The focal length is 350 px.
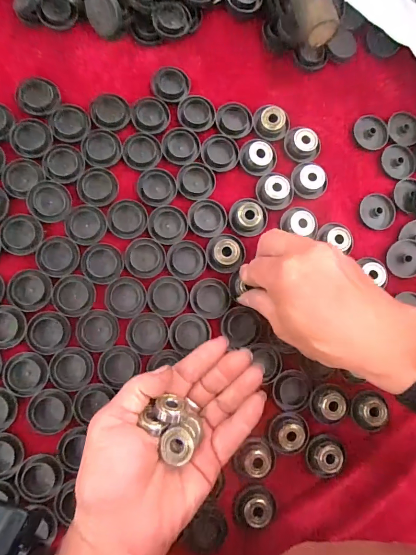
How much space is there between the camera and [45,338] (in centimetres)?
27.2

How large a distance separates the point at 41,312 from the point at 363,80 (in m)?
0.353

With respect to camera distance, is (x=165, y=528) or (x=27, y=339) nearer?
(x=165, y=528)

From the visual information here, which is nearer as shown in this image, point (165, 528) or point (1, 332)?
point (165, 528)

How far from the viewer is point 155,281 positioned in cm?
28.5

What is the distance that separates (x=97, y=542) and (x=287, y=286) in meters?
0.171

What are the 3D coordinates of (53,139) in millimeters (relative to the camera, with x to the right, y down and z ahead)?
(-129, -115, 290)

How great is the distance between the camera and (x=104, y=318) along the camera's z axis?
279mm

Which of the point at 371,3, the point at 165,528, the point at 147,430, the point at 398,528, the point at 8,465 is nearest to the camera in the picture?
the point at 165,528

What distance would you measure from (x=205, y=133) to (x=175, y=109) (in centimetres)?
3.4

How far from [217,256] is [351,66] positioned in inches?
8.82

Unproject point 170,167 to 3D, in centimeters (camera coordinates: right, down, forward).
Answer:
(-3.2, -9.4, 29.9)

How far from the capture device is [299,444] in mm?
275

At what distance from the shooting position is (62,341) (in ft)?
0.898

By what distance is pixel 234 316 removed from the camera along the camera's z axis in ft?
0.942

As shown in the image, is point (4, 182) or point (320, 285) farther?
point (4, 182)

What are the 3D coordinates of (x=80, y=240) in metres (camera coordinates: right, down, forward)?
(-0.102, -0.030, 0.279)

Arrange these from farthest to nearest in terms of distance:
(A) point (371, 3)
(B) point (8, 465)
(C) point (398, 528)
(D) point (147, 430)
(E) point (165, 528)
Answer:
(A) point (371, 3) → (C) point (398, 528) → (B) point (8, 465) → (D) point (147, 430) → (E) point (165, 528)

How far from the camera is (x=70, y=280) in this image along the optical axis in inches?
10.99

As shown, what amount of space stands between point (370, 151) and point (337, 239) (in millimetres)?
97

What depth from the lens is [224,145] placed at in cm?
30.6

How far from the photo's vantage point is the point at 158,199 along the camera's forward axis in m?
0.295

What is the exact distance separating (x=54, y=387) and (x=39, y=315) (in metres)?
0.057
